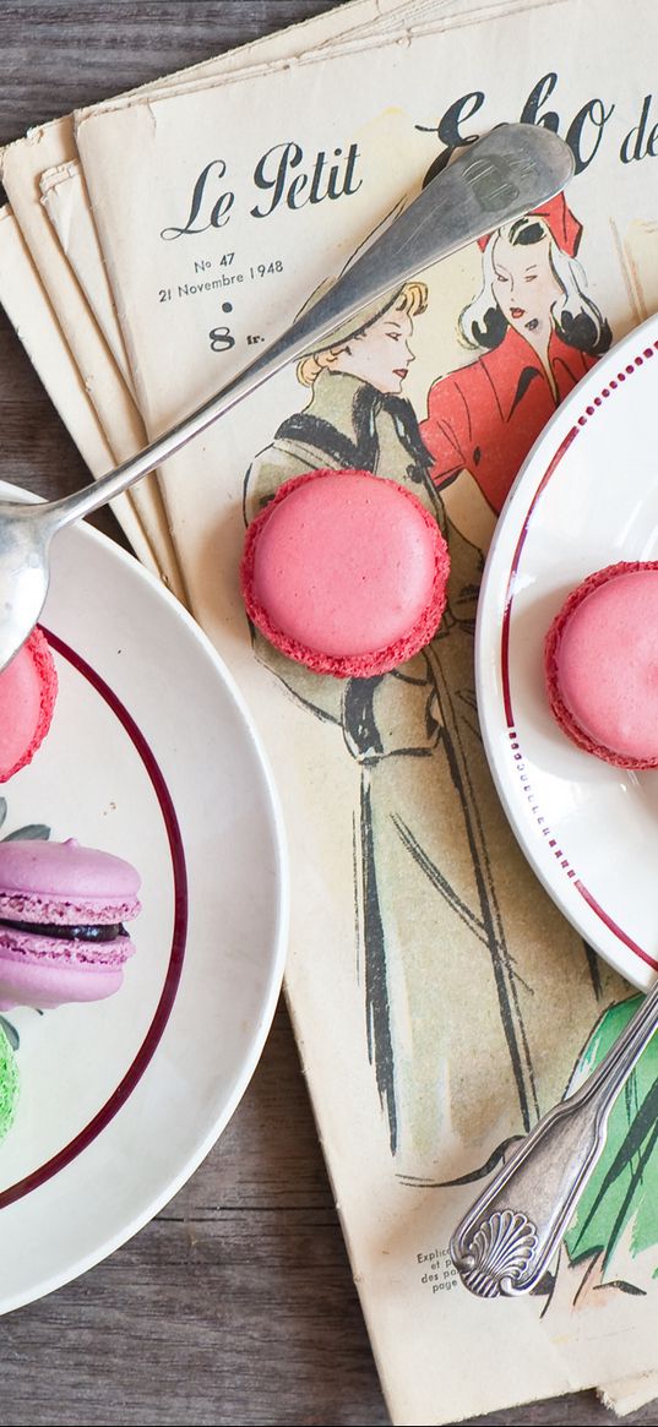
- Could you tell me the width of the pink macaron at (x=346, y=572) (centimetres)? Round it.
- About 4 cm, judging by the image.
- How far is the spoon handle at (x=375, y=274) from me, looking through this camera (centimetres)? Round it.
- Looks like 31 cm.
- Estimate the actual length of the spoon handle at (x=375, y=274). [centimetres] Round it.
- Looks like 14 cm.
